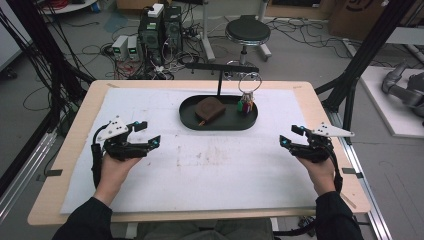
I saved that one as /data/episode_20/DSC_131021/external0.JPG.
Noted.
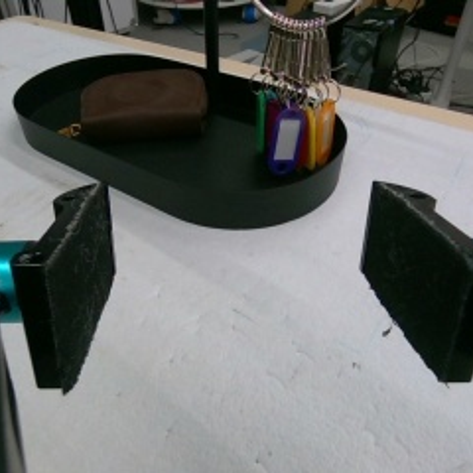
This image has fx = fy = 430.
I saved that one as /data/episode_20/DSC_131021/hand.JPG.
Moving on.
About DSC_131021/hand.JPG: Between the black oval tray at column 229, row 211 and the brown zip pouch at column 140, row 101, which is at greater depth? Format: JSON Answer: {"value": "brown zip pouch"}
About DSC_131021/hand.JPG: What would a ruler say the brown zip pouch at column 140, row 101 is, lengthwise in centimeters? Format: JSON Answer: {"value_cm": 10.4}
